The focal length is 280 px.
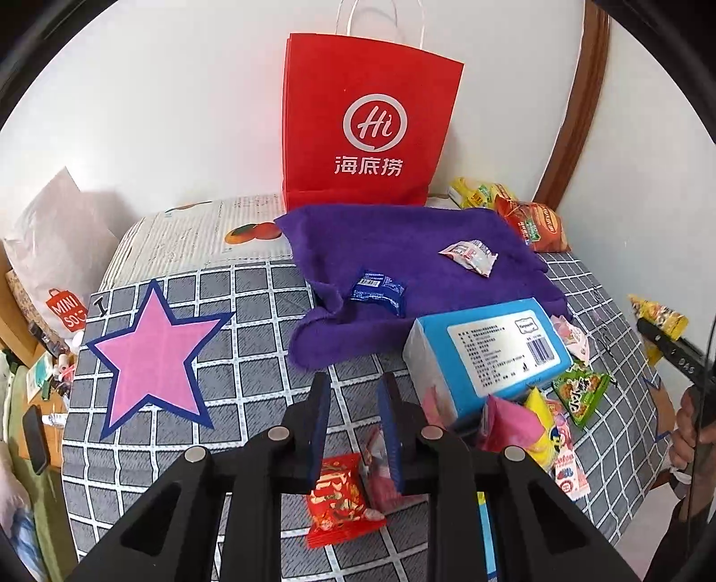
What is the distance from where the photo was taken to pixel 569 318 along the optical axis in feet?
1.04

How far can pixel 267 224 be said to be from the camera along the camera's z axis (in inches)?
14.84

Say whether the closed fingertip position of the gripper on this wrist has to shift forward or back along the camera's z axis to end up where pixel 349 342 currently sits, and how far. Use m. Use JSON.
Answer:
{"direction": "forward", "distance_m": 0.102}

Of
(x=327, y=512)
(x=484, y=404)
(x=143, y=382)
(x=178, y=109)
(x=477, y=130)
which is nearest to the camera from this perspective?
(x=327, y=512)

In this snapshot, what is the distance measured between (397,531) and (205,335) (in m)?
0.24

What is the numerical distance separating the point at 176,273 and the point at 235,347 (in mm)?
144

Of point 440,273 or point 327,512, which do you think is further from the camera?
point 440,273

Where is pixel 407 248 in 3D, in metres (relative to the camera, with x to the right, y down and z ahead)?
(0.073, -0.085, 0.362)

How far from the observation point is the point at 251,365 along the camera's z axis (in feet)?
0.75

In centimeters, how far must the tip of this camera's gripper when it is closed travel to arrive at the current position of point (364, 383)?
10.7

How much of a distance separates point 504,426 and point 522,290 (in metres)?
0.26

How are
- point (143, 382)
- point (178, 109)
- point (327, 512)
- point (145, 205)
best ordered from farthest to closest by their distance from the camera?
point (145, 205), point (178, 109), point (143, 382), point (327, 512)

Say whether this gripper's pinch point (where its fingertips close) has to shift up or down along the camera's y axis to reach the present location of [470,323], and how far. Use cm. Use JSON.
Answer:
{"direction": "up", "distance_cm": 2.5}

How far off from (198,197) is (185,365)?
0.32 m

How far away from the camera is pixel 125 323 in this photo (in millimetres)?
229

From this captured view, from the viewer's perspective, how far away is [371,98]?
25.7 cm

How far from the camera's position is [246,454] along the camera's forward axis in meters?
0.06

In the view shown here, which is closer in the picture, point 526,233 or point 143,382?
point 143,382

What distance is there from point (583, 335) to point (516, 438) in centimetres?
24.8

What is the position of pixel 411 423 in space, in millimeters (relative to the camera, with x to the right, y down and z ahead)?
(18, 36, 81)

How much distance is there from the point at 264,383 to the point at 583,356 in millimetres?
385

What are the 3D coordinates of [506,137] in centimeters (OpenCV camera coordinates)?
(34.5, -39.1, 45.5)

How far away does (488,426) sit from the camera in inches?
6.26

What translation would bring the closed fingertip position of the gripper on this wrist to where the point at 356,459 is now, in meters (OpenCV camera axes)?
(0.003, 0.076, 0.055)

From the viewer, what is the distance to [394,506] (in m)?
0.17

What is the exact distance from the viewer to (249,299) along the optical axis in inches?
10.84

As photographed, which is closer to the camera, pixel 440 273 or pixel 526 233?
pixel 440 273
